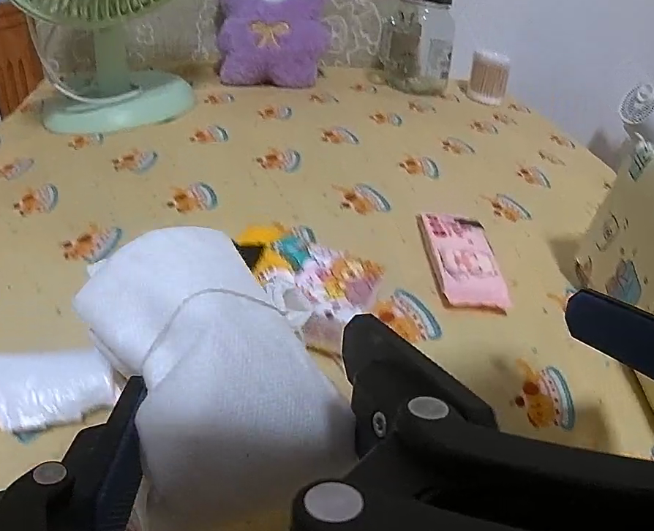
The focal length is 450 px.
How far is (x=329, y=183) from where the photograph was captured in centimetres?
32.8

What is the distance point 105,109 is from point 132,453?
0.40 metres

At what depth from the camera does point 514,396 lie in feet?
0.63

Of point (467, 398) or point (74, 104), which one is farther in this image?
point (74, 104)

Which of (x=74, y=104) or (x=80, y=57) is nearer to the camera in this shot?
(x=74, y=104)

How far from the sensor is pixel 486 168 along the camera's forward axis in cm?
38.9

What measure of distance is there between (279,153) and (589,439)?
303 mm

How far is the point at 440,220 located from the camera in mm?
292

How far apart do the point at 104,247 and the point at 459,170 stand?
0.949 feet

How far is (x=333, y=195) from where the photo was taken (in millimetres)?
314

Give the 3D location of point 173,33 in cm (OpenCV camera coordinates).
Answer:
(-20.4, -33.1, 54.9)

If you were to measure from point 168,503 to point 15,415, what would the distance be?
0.10 meters

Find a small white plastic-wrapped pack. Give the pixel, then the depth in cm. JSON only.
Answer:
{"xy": [50, 390], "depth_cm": 14.6}

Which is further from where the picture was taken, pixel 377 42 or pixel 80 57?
pixel 377 42

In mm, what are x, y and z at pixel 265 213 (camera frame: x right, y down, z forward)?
(-39, -33, 287)

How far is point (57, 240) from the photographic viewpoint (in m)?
0.24

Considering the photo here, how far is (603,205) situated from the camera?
9.15 inches

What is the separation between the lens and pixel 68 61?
1.733 feet
